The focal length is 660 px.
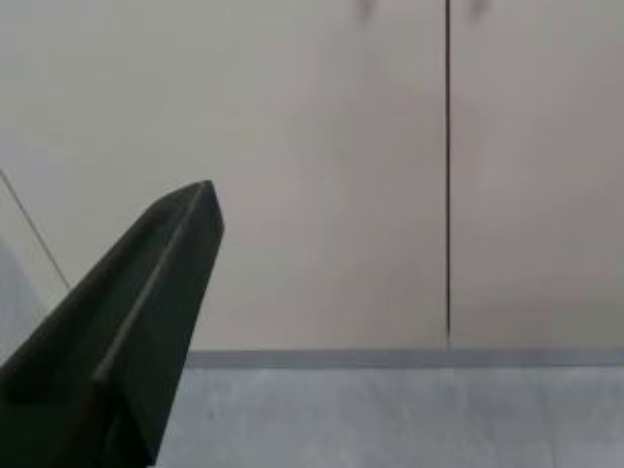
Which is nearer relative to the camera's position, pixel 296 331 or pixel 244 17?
pixel 244 17

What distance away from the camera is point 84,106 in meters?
0.531

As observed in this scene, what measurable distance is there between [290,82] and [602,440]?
53.0 cm

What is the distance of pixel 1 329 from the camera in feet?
2.147

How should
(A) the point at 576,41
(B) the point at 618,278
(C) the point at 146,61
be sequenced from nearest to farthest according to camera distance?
1. (A) the point at 576,41
2. (C) the point at 146,61
3. (B) the point at 618,278

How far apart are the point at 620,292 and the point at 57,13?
1.718 ft

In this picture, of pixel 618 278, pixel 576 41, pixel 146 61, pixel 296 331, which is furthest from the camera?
pixel 296 331

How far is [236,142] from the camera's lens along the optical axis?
0.536 m

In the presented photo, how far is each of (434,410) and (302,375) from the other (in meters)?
0.171

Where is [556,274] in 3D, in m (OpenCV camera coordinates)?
(0.228, 0.038, 0.600)

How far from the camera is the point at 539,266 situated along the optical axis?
1.956 ft

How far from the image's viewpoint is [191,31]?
473mm

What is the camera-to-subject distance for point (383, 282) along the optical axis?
63.5 centimetres

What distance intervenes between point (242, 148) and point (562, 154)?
9.92 inches

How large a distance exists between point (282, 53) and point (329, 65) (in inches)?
1.30

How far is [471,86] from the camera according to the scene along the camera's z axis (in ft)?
1.544

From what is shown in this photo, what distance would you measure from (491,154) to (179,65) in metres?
0.241

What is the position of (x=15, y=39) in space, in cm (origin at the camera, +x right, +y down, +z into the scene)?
(-20.2, -13.5, 49.7)

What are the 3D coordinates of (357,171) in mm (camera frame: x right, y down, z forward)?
(38, -51, 541)

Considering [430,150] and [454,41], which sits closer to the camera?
[454,41]

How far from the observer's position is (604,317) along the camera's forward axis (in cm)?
63.4

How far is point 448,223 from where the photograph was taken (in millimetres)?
572

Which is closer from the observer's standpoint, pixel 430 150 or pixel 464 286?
pixel 430 150
